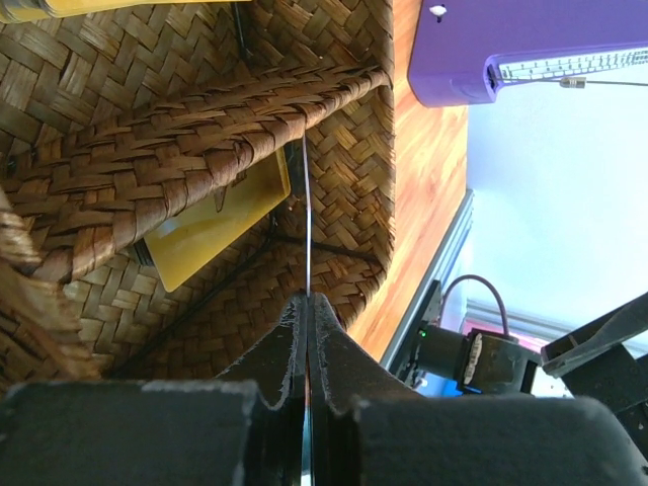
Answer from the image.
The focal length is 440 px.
[request] Tell me the distance between the camera and the surface at (339, 68). [cm] Number only.
[reply] 18.1
[request] What's the depth of the surface at (390, 88) in this frame? [cm] Number only.
[reply] 18.0
[request] Out of the surface at (639, 223) and the surface at (38, 29), which one is the farther away?
[reply] surface at (639, 223)
[request] From where the camera is, is the surface at (8, 169) the more distant one compared to the surface at (629, 63)? Write 1 for yes and 0 for no.
[reply] 0
[request] How far does the surface at (632, 214) lie from the point of view of this shot? [cm] Number only.
[reply] 66.3
[request] how far away is the surface at (629, 63) from the surface at (38, 29)
[cm] Number only.
[reply] 41.8
